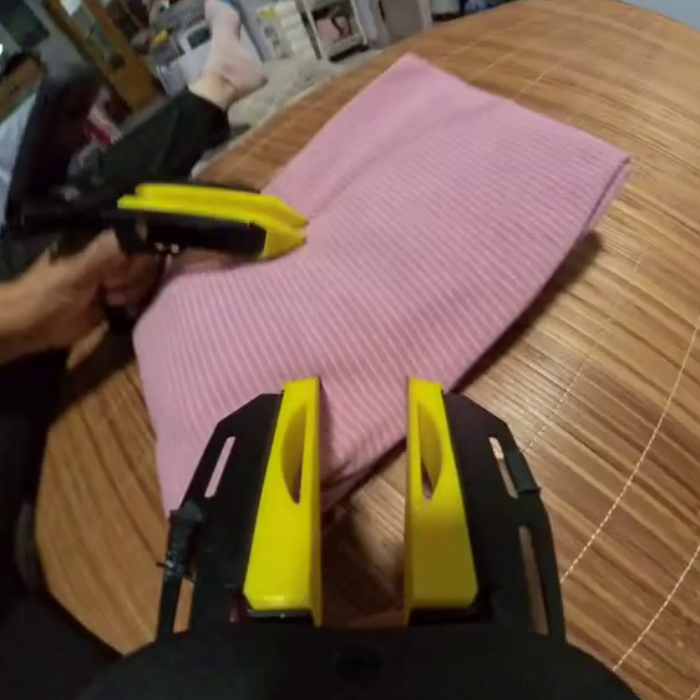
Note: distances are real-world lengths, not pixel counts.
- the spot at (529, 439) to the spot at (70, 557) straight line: 417 millimetres
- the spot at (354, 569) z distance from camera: 177 millimetres
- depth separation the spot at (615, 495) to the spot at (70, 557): 86 millimetres
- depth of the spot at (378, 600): 165 millimetres
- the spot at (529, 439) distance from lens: 182 millimetres
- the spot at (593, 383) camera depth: 185 millimetres
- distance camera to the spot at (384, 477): 197 millimetres
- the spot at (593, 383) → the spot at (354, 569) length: 187 millimetres
